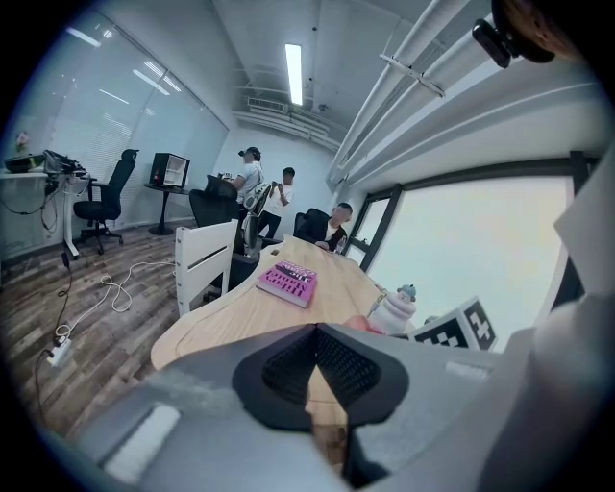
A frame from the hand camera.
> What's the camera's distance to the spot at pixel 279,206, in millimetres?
2488 millimetres
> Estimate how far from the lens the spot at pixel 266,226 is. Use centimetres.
285.3 centimetres
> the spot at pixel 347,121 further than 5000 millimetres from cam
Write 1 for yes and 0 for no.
0
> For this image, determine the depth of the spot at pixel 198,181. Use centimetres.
261.9 centimetres
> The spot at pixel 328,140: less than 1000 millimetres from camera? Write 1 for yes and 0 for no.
0
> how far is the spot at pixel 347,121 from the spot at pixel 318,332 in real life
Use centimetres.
351.0 centimetres
